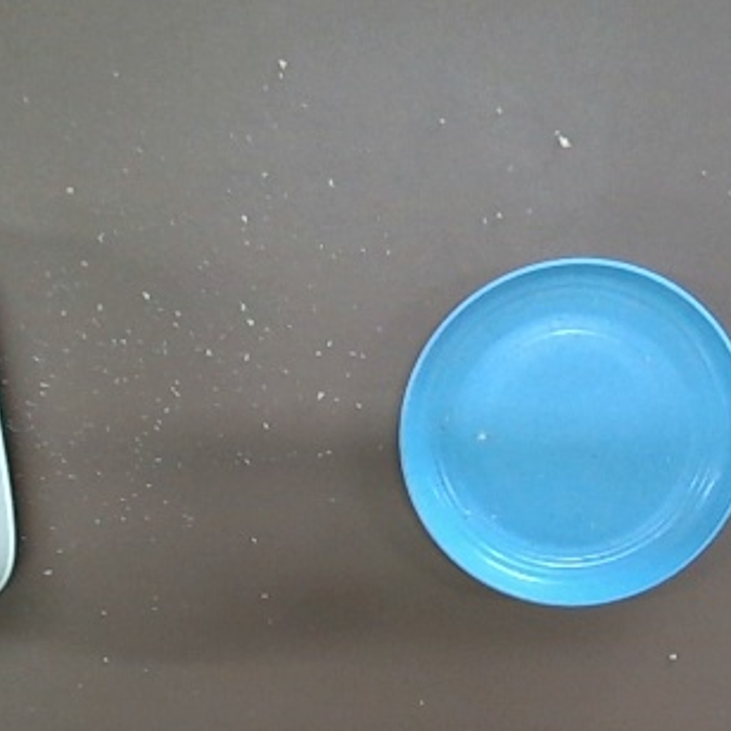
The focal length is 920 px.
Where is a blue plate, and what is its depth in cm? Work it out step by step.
Pixel: (577, 414)
Edges: (575, 259), (575, 604)
Size in pixels = 604 - 259 = 345 px
Physical size ≈ 19.6 cm
Distance = focal length * physical size / size in pixels = 920 * 19.6 / 345 = 52.3 cm
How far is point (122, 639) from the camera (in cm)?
56.7
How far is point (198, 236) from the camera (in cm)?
50.7
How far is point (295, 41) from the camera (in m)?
0.483
